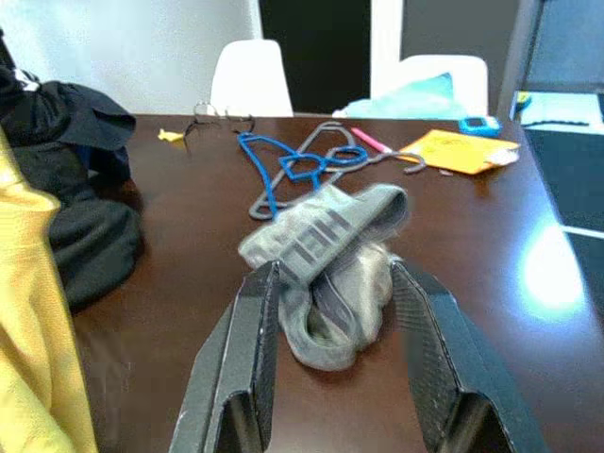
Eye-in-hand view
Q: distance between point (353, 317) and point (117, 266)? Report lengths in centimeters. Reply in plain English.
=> distance from point (353, 317) to point (117, 266) is roughly 23.4 centimeters
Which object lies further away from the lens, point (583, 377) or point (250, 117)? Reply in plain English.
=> Between point (250, 117) and point (583, 377), the one that lies farther from the camera is point (250, 117).
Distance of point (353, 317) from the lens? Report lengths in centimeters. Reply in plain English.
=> Looking through the camera, point (353, 317) is about 23.9 centimeters away.
